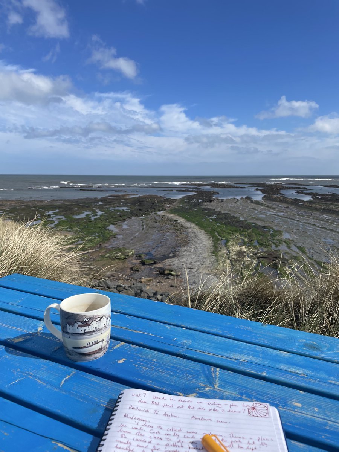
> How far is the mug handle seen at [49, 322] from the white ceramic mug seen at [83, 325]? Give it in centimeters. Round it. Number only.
8
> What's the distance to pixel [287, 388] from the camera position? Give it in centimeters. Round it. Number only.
50
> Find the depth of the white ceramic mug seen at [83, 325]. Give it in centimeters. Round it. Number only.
53
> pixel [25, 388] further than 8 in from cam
yep
